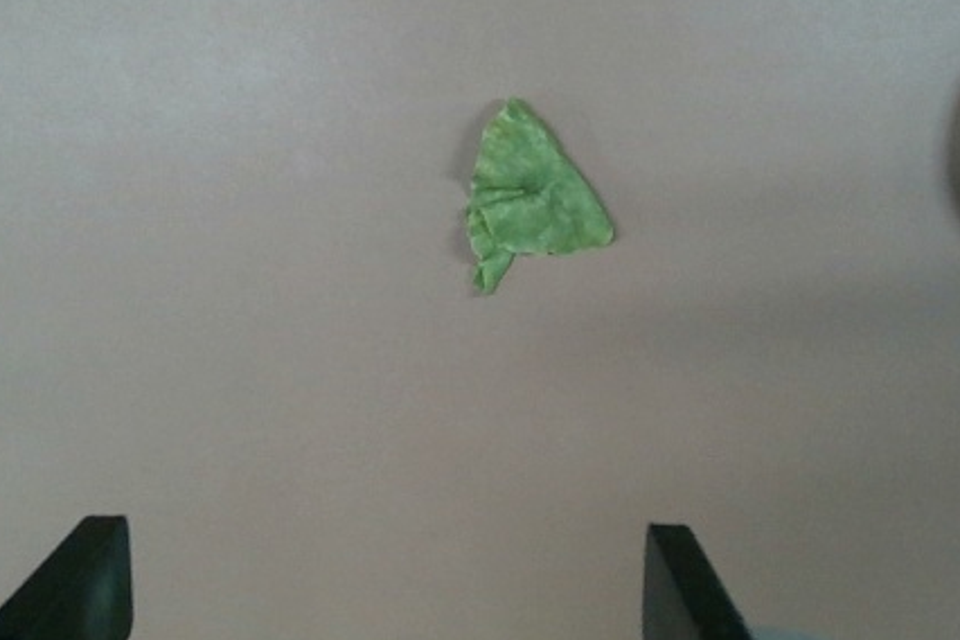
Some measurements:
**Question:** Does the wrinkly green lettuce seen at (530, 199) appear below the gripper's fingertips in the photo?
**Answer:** no

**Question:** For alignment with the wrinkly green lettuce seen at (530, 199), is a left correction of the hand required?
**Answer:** no

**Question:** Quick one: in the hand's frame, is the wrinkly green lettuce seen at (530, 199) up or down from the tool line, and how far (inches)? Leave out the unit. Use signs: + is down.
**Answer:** -2.0

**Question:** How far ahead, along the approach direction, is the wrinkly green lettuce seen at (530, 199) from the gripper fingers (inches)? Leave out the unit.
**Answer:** 16.9

